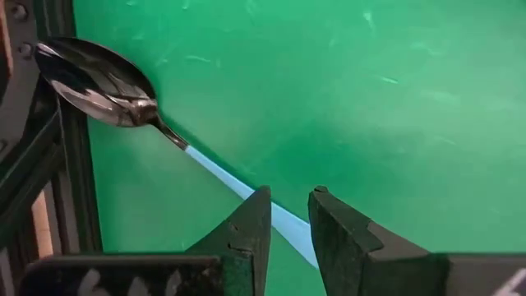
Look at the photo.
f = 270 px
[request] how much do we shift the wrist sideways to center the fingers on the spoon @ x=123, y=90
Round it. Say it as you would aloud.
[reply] Left nine centimetres.
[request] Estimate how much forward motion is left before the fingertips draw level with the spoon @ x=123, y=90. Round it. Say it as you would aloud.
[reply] Six centimetres.
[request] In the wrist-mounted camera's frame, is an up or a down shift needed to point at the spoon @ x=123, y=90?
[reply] Up.
